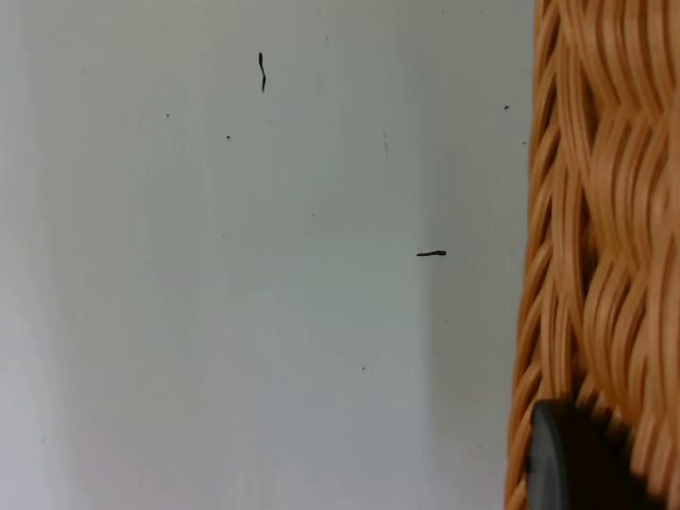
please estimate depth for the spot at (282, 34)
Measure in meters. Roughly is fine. 0.24m
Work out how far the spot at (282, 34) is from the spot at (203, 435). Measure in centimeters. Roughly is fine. 15cm
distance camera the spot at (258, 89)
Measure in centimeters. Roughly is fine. 24cm
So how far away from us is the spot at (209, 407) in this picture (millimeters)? 244mm
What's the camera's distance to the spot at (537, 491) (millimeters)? 114mm
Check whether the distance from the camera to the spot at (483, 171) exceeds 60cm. no
